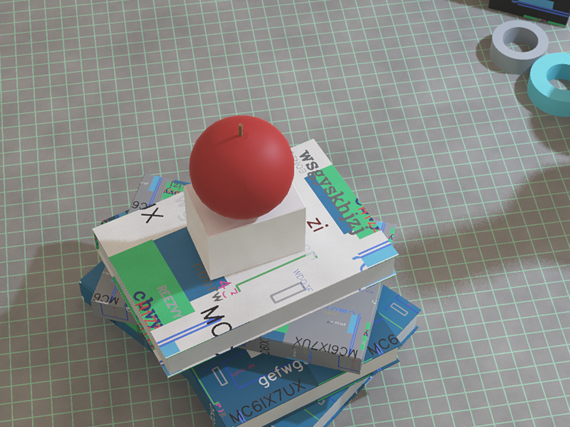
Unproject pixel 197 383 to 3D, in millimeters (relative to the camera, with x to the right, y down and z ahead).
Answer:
(-62, 119, 916)

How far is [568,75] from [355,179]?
224 mm

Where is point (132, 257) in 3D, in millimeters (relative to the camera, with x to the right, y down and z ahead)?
(-107, 31, 922)

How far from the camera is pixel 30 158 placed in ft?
3.616

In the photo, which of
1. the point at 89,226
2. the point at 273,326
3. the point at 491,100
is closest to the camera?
the point at 273,326

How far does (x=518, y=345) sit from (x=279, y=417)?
198mm

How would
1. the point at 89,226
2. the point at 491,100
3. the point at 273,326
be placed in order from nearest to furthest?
the point at 273,326
the point at 89,226
the point at 491,100

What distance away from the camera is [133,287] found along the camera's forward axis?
35.68 inches

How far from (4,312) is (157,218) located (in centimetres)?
15.6

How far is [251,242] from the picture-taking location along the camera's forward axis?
894mm

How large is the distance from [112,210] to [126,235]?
0.454 ft

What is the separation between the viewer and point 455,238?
1.052m

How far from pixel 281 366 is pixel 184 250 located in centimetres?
10.6

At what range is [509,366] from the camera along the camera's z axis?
97.8cm

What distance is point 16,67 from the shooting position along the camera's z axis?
116.7cm

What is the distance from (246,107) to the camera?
3.738 ft

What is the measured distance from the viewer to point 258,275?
35.94 inches

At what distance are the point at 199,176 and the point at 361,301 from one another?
0.538 ft

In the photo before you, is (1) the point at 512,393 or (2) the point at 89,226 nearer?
(1) the point at 512,393

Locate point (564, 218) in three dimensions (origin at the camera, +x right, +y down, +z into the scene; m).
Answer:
(0.228, 0.004, 1.065)

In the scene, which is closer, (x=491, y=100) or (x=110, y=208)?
(x=110, y=208)

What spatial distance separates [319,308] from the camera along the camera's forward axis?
3.034 ft
